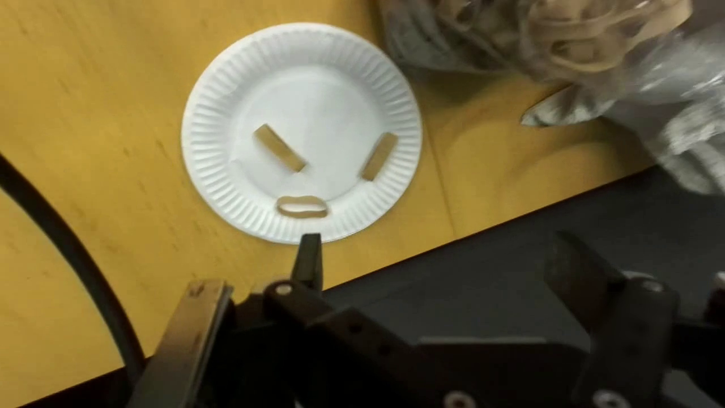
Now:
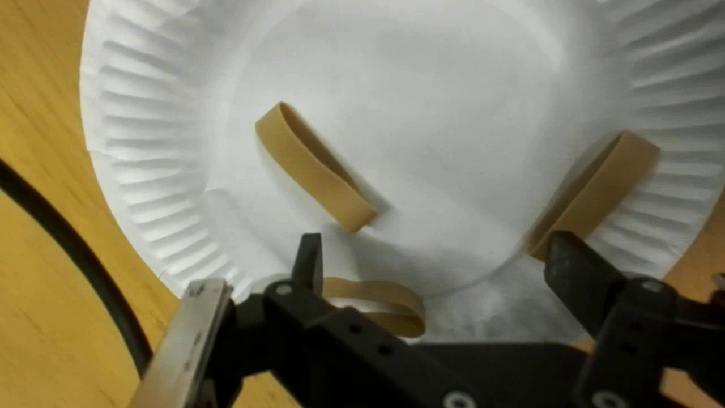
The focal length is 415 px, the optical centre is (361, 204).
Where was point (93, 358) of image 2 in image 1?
[75, 179]
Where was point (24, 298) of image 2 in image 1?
[31, 133]
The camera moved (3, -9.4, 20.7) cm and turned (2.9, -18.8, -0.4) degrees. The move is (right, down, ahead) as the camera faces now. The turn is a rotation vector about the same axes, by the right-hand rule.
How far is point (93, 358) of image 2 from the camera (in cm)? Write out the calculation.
Same point in image 1: (75, 179)
Lens distortion: small
With the camera's turn undone = (75, 179) rotated by (-2.9, 18.8, 0.4) degrees = (244, 201)
Disparity in y = 201 - 358 = -157 px
Pixels from centre = 201 - 204 = -3 px
Depth = (focal length · move down - pixels from centre · move ahead) / disparity = (415 · (-9.4) - (-3) · 20.7) / (-157) = (-3901 - (-62.1)) / (-157) = -3838.9 / (-157) = 24.5 cm
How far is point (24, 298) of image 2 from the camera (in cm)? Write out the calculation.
Same point in image 1: (31, 133)
Lens distortion: small
With the camera's turn undone = (31, 133) rotated by (-2.9, 18.8, 0.4) degrees = (214, 163)
Disparity in x = 214 - 24 = 190 px
Pixels from centre = 214 - 361 = -147 px
Depth = (focal length · move right - pixels from centre · move ahead) / disparity = (415 · 3 - (-147) · 20.7) / 190 = (1245 - (-3042.9)) / 190 = 4287.9 / 190 = 22.6 cm
